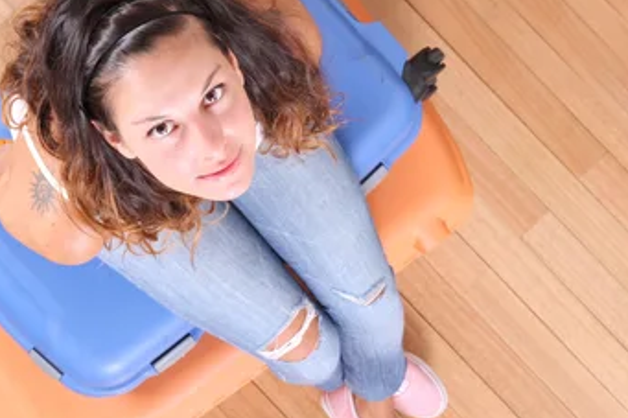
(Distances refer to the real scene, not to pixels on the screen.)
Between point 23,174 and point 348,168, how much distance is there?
38cm

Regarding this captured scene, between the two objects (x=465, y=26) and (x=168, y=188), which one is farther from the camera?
(x=465, y=26)

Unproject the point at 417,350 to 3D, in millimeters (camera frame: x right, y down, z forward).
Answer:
(165, 227, 1591)

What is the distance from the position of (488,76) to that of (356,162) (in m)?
0.46

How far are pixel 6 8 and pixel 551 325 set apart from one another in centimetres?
102

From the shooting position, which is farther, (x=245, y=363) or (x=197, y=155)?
(x=245, y=363)

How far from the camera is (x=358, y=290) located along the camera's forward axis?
1.20 meters

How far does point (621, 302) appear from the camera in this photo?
160 centimetres

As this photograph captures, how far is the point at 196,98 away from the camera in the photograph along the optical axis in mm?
843

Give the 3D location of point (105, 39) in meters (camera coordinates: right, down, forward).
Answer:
(-0.18, -0.14, 0.83)

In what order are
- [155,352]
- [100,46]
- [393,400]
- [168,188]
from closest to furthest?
[100,46]
[168,188]
[155,352]
[393,400]

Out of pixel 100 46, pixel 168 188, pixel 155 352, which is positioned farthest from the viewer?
pixel 155 352

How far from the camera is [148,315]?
1.27m

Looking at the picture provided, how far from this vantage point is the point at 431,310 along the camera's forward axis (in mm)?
1591

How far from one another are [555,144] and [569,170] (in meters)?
0.05

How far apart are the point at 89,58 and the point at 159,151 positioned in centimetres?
10

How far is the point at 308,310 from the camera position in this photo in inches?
47.8

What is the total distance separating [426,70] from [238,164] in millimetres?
419

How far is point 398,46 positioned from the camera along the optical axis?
4.32 feet

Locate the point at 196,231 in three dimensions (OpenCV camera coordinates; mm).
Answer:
(-130, 24, 1088)

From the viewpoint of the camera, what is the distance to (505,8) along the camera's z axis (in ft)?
5.34

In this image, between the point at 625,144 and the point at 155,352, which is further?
the point at 625,144

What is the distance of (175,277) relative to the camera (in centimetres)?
112
